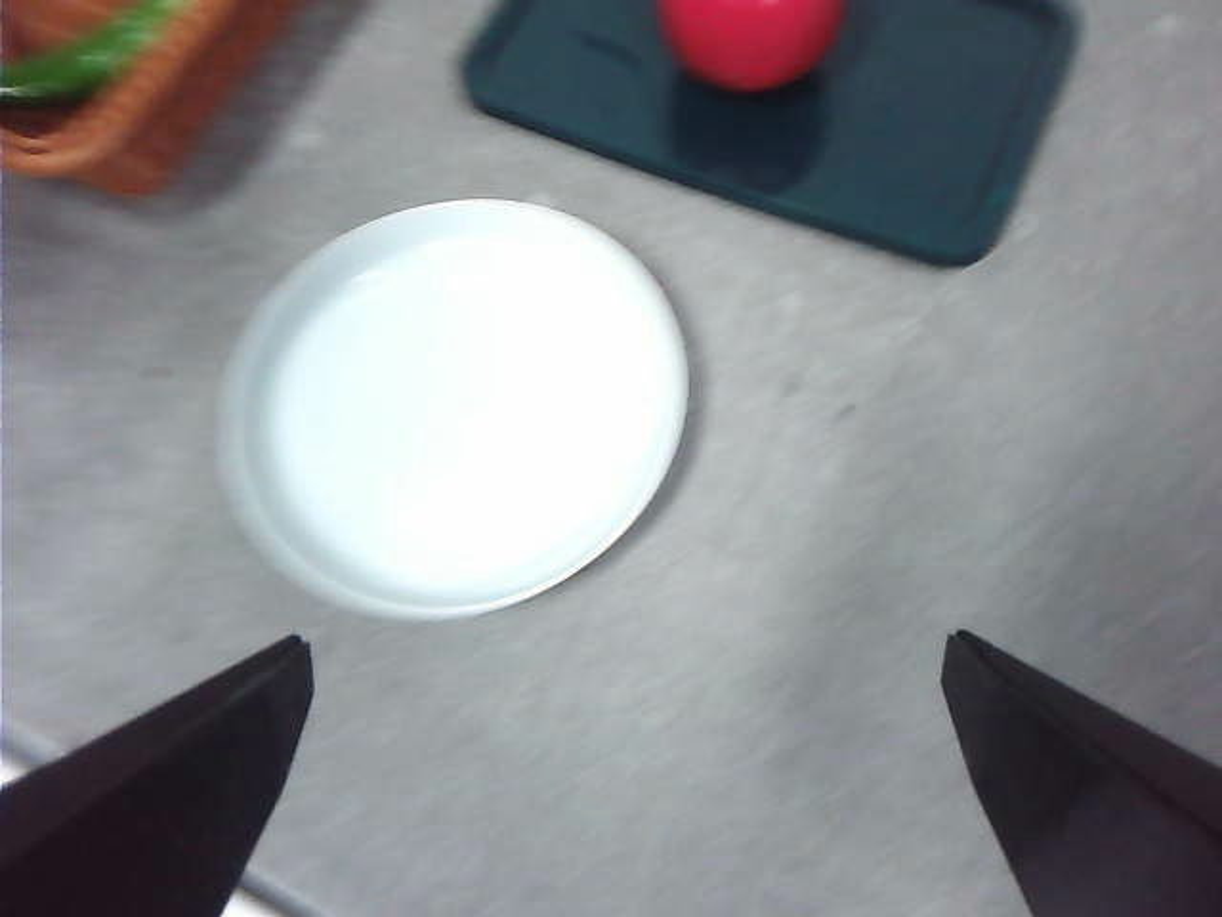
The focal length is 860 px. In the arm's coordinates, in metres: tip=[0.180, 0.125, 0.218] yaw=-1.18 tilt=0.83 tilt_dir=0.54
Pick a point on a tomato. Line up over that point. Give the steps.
Tomato: pixel (749, 35)
Spot straight below the gripper: (717, 784)
Offset right in the picture ≈ 0.029 m
Offset up in the picture ≈ 0.286 m
Picture right, in the arm's axes = (cos(yaw), sin(yaw)) = (cos(-1.18), sin(-1.18)) = (0.381, -0.925)
Picture up, in the arm's axes = (-sin(yaw), cos(yaw)) = (0.925, 0.381)
Move = offset right × picture right + offset up × picture up = 0.029 × (0.381, -0.925) + 0.286 × (0.925, 0.381) = (0.276, 0.082) m
Target = tip + move = (0.180, 0.125) + (0.276, 0.082) = (0.456, 0.207) m
Distance to move = √(0.276² + 0.082²) = 0.288 m
Lined up to begin with (within 0.02 m)? 0.288 ≥ 0.02, so no
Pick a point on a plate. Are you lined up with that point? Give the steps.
Plate: pixel (455, 402)
Spot straight below the gripper: (717, 784)
Offset right in the picture ≈ -0.102 m
Offset up in the picture ≈ 0.149 m
Picture right, in the arm's axes = (cos(yaw), sin(yaw)) = (cos(-1.18), sin(-1.18)) = (0.381, -0.925)
Picture up, in the arm's axes = (-sin(yaw), cos(yaw)) = (0.925, 0.381)
Move = offset right × picture right + offset up × picture up = -0.102 × (0.381, -0.925) + 0.149 × (0.925, 0.381) = (0.099, 0.151) m
Target = tip + move = (0.180, 0.125) + (0.099, 0.151) = (0.279, 0.276) m
Distance to move = √(0.099² + 0.151²) = 0.181 m
Lined up (within 0.02 m)? 0.181 ≥ 0.02, so no
